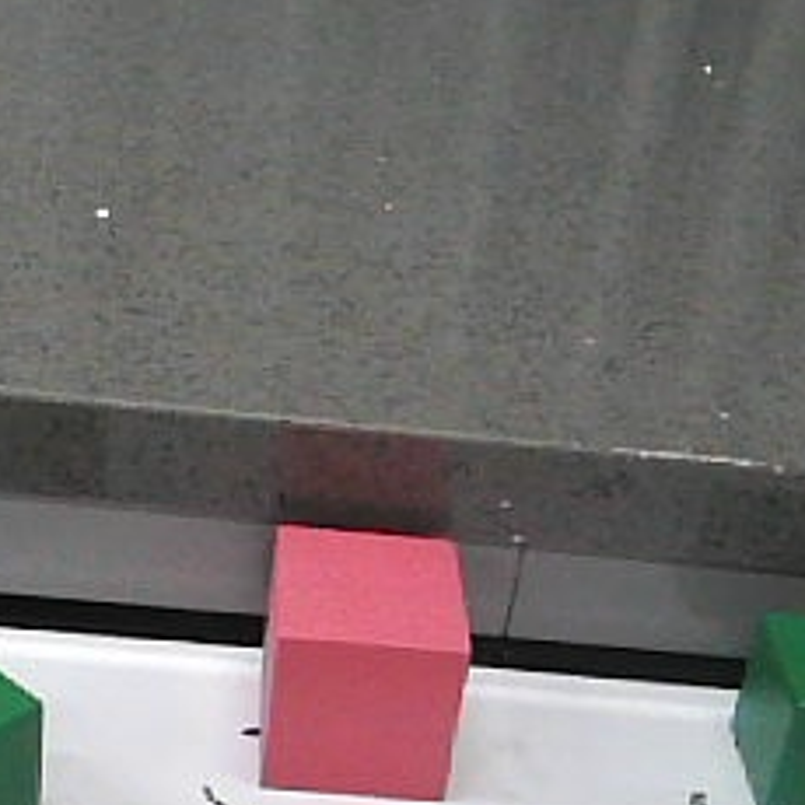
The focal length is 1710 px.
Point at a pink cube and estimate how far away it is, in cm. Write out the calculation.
Pixel: (369, 649)
Edges: (354, 794), (377, 532)
Size in the image = sqrt((377 - 354)**2 + (794 - 532)**2) = 263 px
Physical size ~ 8.3 cm
Depth = focal length * physical size / size in the image = 1710 * 8.3 / 263 = 54.0 cm
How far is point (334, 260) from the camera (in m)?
0.67
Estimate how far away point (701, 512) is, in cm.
57.0
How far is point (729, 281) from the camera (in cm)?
68.8
